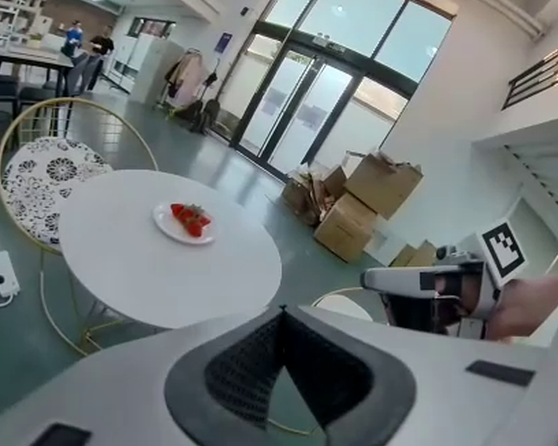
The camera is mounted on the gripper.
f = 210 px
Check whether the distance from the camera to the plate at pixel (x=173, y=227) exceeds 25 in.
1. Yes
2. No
2. No

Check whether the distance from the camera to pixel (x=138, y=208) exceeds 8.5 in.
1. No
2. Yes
2. Yes

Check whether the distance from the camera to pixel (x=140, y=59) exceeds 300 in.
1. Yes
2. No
2. No

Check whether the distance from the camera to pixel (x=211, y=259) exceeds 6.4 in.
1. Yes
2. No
1. Yes

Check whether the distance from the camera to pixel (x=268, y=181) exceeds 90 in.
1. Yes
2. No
1. Yes

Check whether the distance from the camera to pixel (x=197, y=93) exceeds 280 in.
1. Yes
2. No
2. No

